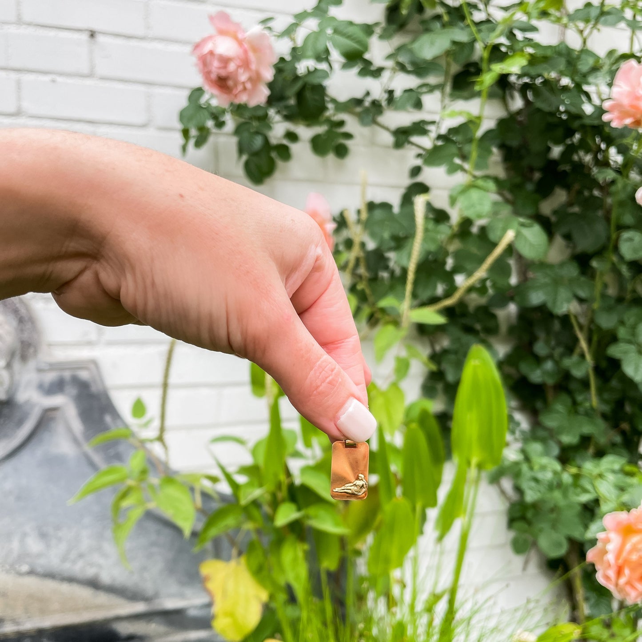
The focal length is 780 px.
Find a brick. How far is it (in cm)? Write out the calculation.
Position in the image: (85, 101)
Edges: (21, 94), (146, 107)
Size in the image = √((146 - 21)² + (107 - 94)²) = 126 px
True size ≈ 18.7 cm
Distance from the camera = focal length × true size / size in the image = 780 × 18.7 / 126 = 115.8 cm
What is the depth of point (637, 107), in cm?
103.3
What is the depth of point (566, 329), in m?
1.405
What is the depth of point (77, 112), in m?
1.164
